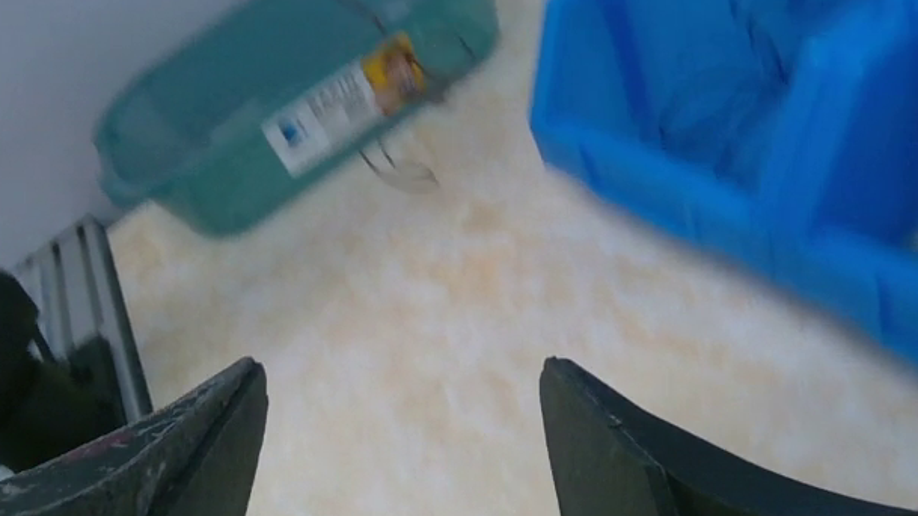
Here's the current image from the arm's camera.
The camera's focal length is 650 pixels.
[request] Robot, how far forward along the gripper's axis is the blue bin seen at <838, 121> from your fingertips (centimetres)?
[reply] That'd be 10.1cm.
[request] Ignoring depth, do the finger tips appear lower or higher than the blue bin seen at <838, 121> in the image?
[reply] The finger tips are lower in the image.
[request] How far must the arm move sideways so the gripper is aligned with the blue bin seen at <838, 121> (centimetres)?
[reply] Approximately 14.5cm right.
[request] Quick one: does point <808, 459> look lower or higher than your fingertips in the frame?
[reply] Point <808, 459> is lower in the frame.
